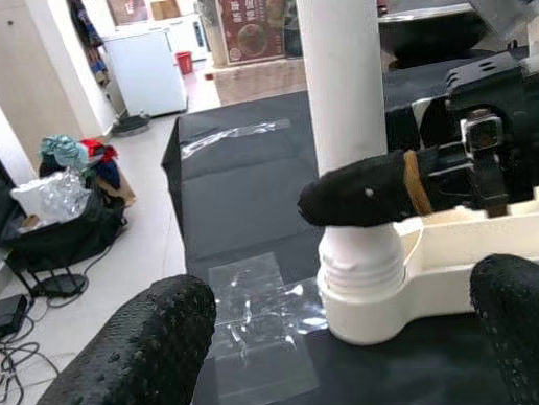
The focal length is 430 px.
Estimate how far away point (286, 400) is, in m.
0.229
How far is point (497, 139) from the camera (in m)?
0.158
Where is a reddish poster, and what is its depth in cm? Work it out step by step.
Location: (252, 21)
Endpoints: (225, 31), (282, 31)
Size in pixels = 282 − 225 = 57 px
Physical size ≈ 17.6 cm
Distance = focal length × physical size ÷ size in pixels = 430 × 17.6 ÷ 57 = 132.8 cm
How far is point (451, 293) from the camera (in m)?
0.255
